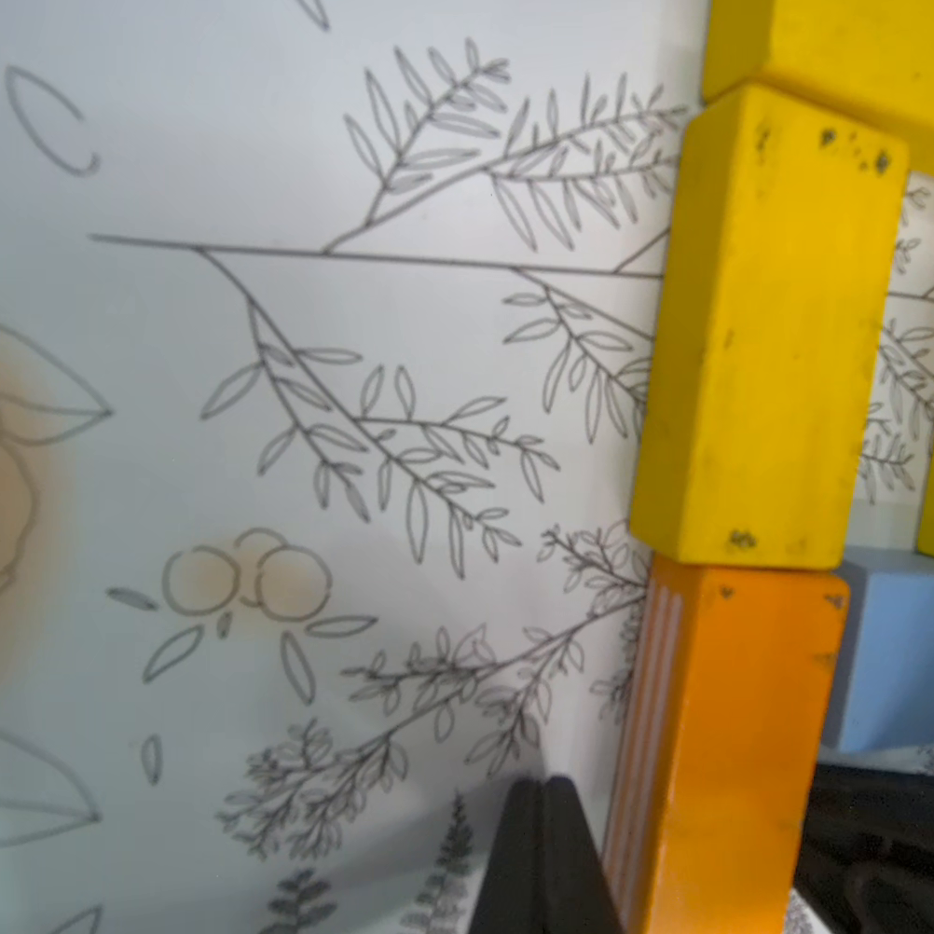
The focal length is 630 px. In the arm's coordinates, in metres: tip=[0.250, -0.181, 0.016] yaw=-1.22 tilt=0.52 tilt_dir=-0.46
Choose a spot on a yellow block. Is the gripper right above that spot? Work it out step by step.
Yellow block: at (763, 331)
Spot straight below the gripper: (527, 800)
Error right in the image ~ 0.026 m
Error up in the image ~ 0.066 m
Image right, in the arm's axes = (cos(yaw), sin(yaw)) = (cos(-1.22), sin(-1.22)) = (0.344, -0.939)
Image up, in the arm's axes = (-sin(yaw), cos(yaw)) = (0.939, 0.344)
Move = error right * image right + error up * image up = 0.026 * (0.344, -0.939) + 0.066 * (0.939, 0.344) = (0.071, -0.002) m
Target = tip + move = (0.250, -0.181) + (0.071, -0.002) = (0.321, -0.183) m
Length of the move = sqrt(0.071**2 + (-0.002)**2) = 0.071 m
Lined up (within 0.02 m)? 0.071 >= 0.02, so no
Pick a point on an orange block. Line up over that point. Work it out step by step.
Orange block: at (724, 768)
Spot straight below the gripper: (527, 800)
Error right in the image ~ 0.023 m
Error up in the image ~ 0.008 m
Image right, in the arm's axes = (cos(yaw), sin(yaw)) = (cos(-1.22), sin(-1.22)) = (0.344, -0.939)
Image up, in the arm's axes = (-sin(yaw), cos(yaw)) = (0.939, 0.344)
Move = error right * image right + error up * image up = 0.023 * (0.344, -0.939) + 0.008 * (0.939, 0.344) = (0.015, -0.019) m
Target = tip + move = (0.250, -0.181) + (0.015, -0.019) = (0.265, -0.200) m
Length of the move = sqrt(0.015**2 + (-0.019)**2) = 0.024 m
Already lined up (within 0.02 m)? 0.024 >= 0.02, so no
